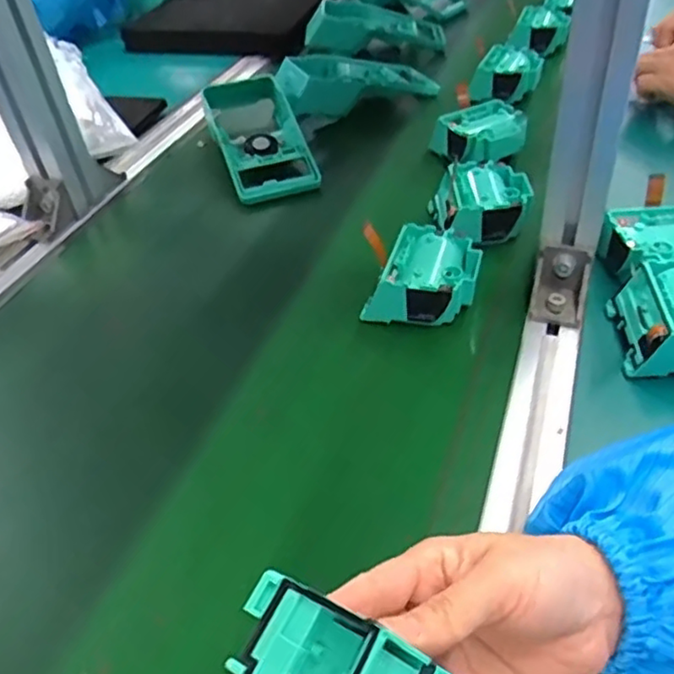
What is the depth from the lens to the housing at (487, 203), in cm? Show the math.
Edge pixels: (428, 204), (532, 203)
Actual span parallel to the image plane ≈ 8.7 cm
Span in the image = √((532 − 428)² + (204 − 203)²) = 104 px
Focal length ≈ 650 px
Depth = focal length × actual span ÷ span in the image = 650 × 8.7 ÷ 104 = 54.4 cm
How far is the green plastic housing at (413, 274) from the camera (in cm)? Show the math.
Edge pixels: (359, 319), (482, 251)
Actual span parallel to the image plane ≈ 10.2 cm
Span in the image = √((482 − 359)² + (319 − 251)²) = 141 px
Depth = focal length × actual span ÷ span in the image = 650 × 10.2 ÷ 141 = 47.0 cm
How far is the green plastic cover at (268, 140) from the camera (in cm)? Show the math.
Edge pixels: (232, 81), (283, 198)
Actual span parallel to the image plane ≈ 12.8 cm
Span in the image = √((283 − 232)² + (198 − 81)²) = 128 px
Depth = focal length × actual span ÷ span in the image = 650 × 12.8 ÷ 128 = 65.0 cm
